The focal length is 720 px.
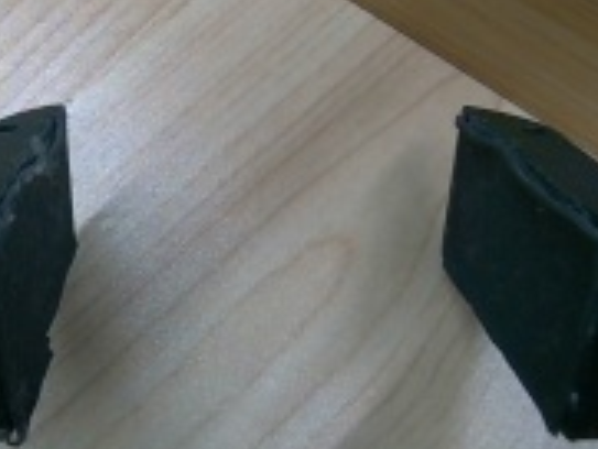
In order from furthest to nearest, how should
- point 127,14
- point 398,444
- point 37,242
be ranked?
point 127,14 > point 398,444 > point 37,242

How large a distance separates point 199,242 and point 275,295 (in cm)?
1.4

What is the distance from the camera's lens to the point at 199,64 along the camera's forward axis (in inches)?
4.62

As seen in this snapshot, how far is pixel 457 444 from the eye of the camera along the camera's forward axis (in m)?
0.10

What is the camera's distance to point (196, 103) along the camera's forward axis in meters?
0.12

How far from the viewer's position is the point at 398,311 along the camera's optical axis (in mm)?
105

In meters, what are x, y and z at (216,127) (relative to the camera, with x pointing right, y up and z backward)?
(-0.013, 0.016, -0.113)

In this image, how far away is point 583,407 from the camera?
0.243 feet

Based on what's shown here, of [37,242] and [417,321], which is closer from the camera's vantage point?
[37,242]

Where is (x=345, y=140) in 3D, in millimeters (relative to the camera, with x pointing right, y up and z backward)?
(7, 13, -115)

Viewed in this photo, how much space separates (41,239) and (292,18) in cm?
6.5

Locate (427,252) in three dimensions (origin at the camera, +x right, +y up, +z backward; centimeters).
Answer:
(1.9, -0.4, -10.9)

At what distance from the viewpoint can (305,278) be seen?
105mm

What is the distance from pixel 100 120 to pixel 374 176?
44 millimetres

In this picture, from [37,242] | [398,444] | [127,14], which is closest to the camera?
[37,242]

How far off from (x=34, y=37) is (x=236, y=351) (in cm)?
6.3

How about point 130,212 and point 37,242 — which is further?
point 130,212

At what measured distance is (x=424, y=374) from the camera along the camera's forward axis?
4.02 inches

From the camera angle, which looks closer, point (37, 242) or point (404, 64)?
point (37, 242)

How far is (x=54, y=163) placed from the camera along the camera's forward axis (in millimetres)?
85

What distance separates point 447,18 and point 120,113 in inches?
2.13

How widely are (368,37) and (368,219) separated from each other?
1.33 inches

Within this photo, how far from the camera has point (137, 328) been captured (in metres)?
0.10
